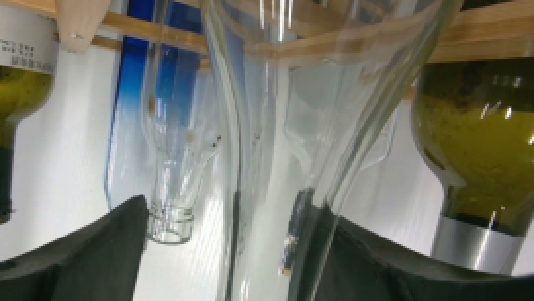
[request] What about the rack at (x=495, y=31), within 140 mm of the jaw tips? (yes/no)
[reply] yes
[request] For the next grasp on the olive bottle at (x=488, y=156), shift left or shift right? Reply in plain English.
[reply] The side of the gripper that the olive bottle at (x=488, y=156) is on is the right.
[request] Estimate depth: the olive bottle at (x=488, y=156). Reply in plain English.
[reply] The z-distance from the camera to the olive bottle at (x=488, y=156) is 121 mm.
